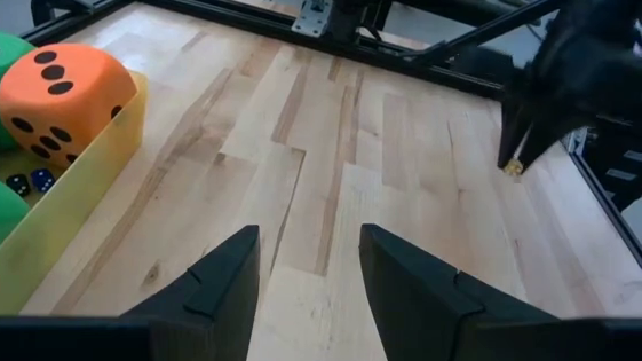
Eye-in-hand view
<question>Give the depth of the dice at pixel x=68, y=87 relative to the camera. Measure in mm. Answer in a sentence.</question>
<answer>It's roughly 279 mm from the lens.</answer>
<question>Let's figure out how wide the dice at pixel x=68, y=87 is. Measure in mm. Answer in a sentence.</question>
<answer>It measures about 100 mm.</answer>
